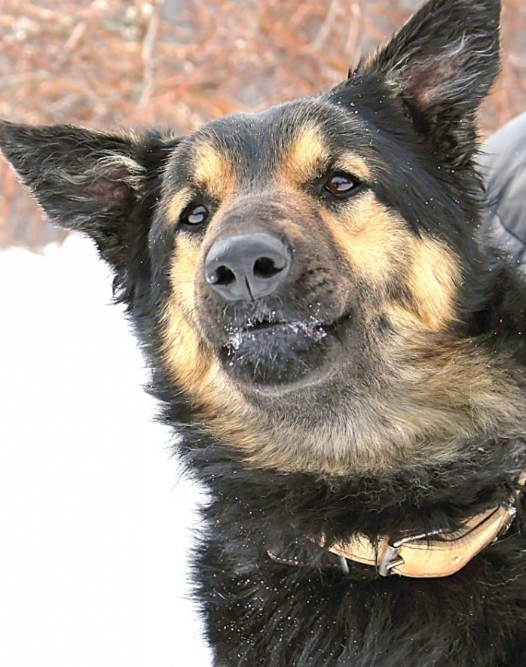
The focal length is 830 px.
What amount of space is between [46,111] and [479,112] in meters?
5.92

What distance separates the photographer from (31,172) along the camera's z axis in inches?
106

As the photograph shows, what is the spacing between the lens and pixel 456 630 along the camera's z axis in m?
2.06

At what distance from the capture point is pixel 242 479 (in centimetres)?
247

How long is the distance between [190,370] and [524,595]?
1.22 m

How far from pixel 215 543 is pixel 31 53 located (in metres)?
6.13

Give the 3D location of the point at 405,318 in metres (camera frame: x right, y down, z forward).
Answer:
(0.43, -0.04, 2.49)

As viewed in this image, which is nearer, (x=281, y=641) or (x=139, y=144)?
(x=281, y=641)

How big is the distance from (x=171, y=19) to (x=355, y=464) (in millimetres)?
6853

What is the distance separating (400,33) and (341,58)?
17.0 ft

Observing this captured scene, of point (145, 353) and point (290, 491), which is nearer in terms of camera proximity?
point (290, 491)

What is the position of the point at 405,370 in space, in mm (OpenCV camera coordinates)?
(431, 110, 2509)

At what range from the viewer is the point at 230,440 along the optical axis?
8.51 feet

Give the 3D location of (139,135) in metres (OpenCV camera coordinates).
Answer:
(-0.44, -0.70, 2.93)

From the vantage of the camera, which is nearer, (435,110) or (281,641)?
(281,641)

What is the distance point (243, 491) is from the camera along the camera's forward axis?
245cm

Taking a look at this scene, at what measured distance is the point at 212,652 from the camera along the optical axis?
94.6 inches

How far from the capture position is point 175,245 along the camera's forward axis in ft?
8.85

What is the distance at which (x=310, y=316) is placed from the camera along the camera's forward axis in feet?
7.12

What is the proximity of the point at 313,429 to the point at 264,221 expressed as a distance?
66cm

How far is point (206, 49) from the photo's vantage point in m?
7.39
